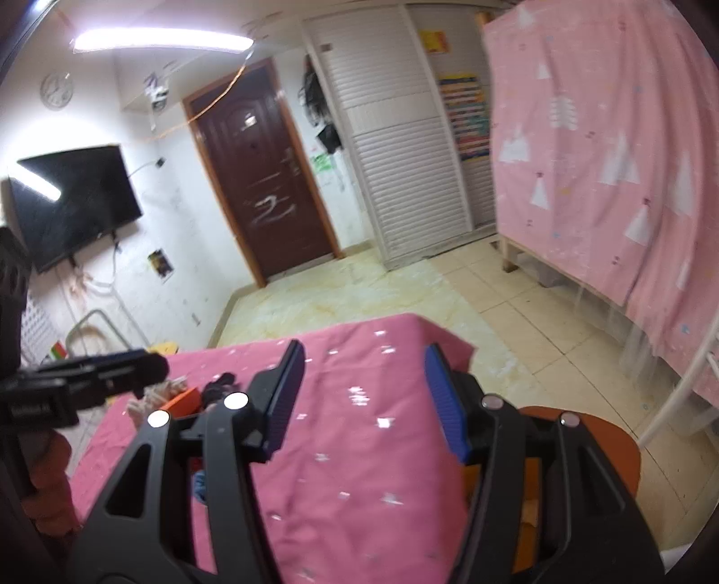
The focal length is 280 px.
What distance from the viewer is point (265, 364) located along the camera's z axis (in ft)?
1.13

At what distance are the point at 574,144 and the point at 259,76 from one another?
243.6cm

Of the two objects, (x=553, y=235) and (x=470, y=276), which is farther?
(x=470, y=276)

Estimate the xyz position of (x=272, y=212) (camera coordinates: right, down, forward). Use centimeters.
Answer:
(-84.5, -65.2, 240.4)

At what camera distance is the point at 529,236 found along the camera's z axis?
4.035 ft

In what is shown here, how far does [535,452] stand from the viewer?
6.0cm

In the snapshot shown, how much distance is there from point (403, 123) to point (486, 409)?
195.6 cm

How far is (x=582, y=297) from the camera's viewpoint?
3.140 feet

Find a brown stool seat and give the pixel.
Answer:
[602,444]

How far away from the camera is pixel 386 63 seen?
1.45m

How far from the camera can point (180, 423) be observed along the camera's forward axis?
0.210 ft

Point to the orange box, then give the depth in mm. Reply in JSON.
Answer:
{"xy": [181, 400], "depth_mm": 264}

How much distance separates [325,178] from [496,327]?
1849 millimetres

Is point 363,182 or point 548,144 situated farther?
point 363,182

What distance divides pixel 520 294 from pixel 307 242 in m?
1.90

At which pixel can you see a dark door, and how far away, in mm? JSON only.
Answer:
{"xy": [265, 189], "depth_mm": 2302}

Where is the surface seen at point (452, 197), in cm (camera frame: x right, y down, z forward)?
(66.4, -64.4, 193.5)

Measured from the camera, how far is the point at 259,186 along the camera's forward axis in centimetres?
228.4

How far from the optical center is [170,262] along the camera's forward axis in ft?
5.49

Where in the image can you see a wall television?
[72,202]

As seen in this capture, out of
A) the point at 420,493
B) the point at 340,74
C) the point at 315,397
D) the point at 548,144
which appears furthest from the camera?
the point at 340,74
